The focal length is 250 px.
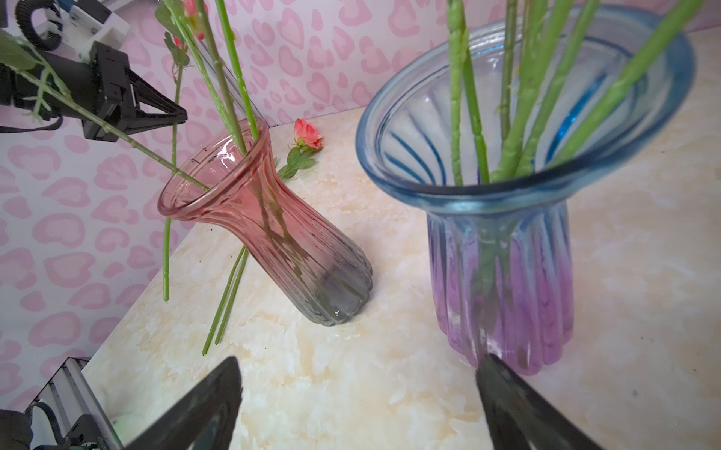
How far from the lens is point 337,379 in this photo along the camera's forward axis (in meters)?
0.276

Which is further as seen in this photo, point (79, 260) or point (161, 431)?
point (79, 260)

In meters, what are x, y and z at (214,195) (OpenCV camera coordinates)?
(-0.092, -0.018, 0.161)

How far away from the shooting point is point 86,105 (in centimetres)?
27.1

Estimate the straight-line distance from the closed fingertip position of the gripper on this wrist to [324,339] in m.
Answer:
0.233

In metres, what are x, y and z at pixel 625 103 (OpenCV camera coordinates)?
(0.078, -0.034, 0.074)

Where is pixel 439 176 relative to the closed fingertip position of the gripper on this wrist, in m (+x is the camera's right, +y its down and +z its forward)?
(0.046, -0.077, 0.047)

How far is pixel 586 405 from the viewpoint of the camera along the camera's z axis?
0.187m

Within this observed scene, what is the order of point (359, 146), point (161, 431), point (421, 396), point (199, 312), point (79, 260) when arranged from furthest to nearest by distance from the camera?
point (79, 260)
point (199, 312)
point (421, 396)
point (359, 146)
point (161, 431)

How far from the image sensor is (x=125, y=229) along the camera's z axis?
0.608m

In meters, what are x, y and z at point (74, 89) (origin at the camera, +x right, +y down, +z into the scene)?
(-0.294, -0.132, 0.261)

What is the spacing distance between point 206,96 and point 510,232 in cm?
88.5

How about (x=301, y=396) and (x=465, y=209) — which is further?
(x=301, y=396)

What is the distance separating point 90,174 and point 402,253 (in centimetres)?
69.9

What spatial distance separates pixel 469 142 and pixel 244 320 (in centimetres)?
38.6

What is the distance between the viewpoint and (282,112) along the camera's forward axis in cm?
79.5

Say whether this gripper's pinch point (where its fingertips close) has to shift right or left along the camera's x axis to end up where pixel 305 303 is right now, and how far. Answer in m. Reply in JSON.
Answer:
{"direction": "left", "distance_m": 0.056}

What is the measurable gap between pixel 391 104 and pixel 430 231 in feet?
0.226

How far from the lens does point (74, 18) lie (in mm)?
280

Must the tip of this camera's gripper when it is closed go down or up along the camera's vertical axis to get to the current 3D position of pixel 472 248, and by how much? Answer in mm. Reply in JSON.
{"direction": "up", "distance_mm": 41}

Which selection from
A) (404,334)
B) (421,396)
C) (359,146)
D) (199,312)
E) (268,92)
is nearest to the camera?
(359,146)

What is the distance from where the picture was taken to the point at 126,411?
0.384m

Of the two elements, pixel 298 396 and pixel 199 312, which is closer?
pixel 298 396

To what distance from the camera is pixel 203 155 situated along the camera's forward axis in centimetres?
22.3

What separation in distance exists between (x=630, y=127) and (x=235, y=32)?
2.692ft

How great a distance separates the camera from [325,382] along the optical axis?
0.280m

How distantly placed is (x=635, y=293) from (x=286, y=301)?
0.377m
